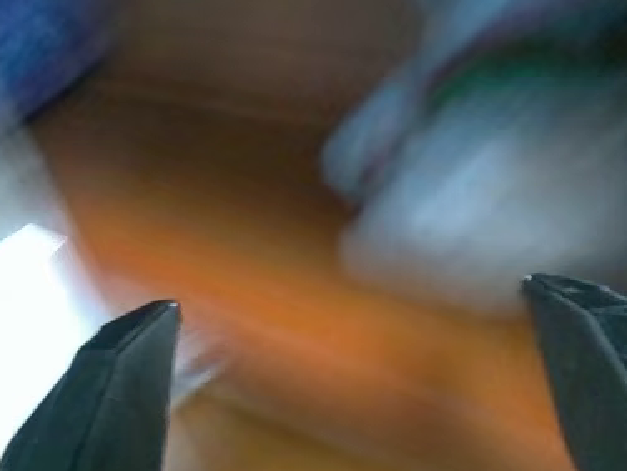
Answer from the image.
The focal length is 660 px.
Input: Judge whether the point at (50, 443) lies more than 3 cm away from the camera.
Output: yes
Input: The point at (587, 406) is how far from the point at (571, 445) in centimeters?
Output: 0.9
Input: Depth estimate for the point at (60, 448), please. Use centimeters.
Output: 7.0
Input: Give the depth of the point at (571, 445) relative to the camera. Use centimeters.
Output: 9.2
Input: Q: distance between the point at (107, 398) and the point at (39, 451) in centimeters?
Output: 1.1
